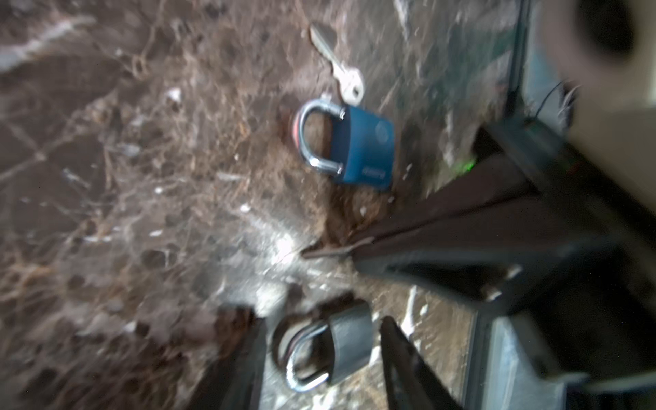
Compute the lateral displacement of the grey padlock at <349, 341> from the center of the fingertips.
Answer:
Probably 1.5 cm right.
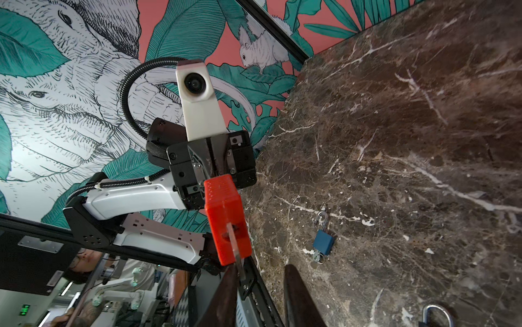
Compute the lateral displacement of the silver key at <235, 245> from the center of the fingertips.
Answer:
Probably 1.1 cm left.
